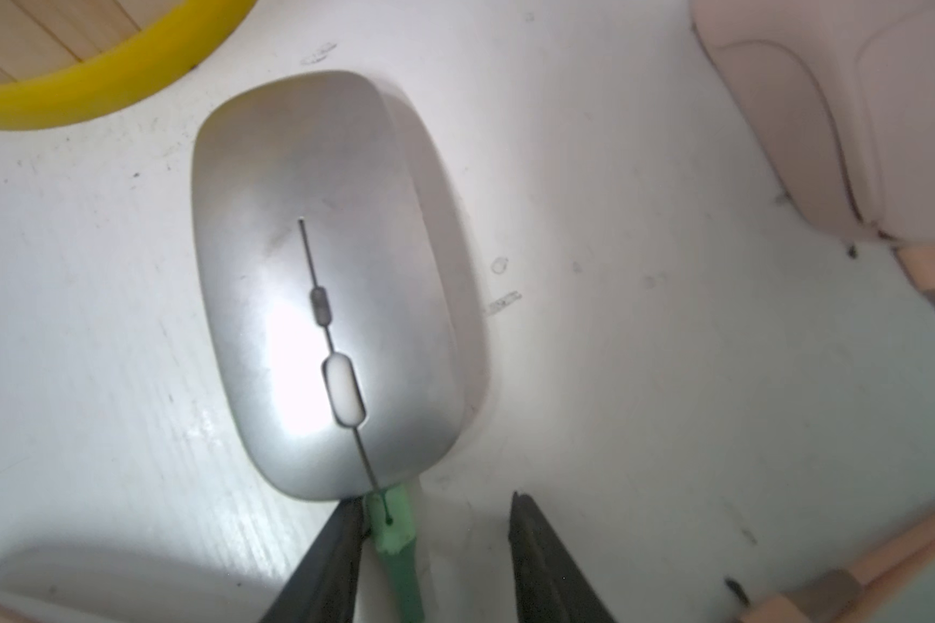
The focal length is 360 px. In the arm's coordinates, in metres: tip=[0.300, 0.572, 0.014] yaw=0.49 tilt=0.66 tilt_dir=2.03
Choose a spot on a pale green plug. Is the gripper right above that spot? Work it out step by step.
Pale green plug: at (395, 542)
Where the gripper would land: (438, 514)
Offset right in the picture ≈ -0.010 m
Offset up in the picture ≈ -0.005 m
Picture right, in the arm's axes = (cos(yaw), sin(yaw)) = (cos(0.49), sin(0.49)) = (0.882, 0.471)
Picture up, in the arm's axes = (-sin(yaw), cos(yaw)) = (-0.471, 0.882)
Move = offset right * picture right + offset up * picture up = -0.010 * (0.882, 0.471) + (-0.005) * (-0.471, 0.882) = (-0.006, -0.009) m
Target = tip + move = (0.300, 0.572) + (-0.006, -0.009) = (0.294, 0.563) m
Length of the move = sqrt((-0.006)^2 + (-0.009)^2) = 0.011 m
Lined up (within 0.02 m)? 0.011 < 0.02, so yes
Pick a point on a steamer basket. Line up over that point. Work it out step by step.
Steamer basket: at (89, 93)
Where the gripper would land: (438, 514)
Offset right in the picture ≈ -0.105 m
Offset up in the picture ≈ 0.108 m
Picture right, in the arm's axes = (cos(yaw), sin(yaw)) = (cos(0.49), sin(0.49)) = (0.882, 0.471)
Picture up, in the arm's axes = (-sin(yaw), cos(yaw)) = (-0.471, 0.882)
Move = offset right * picture right + offset up * picture up = -0.105 * (0.882, 0.471) + 0.108 * (-0.471, 0.882) = (-0.143, 0.046) m
Target = tip + move = (0.300, 0.572) + (-0.143, 0.046) = (0.157, 0.618) m
Length of the move = sqrt((-0.143)^2 + 0.046^2) = 0.150 m
Lined up before the move (within 0.02 m)? 0.150 >= 0.02, so no
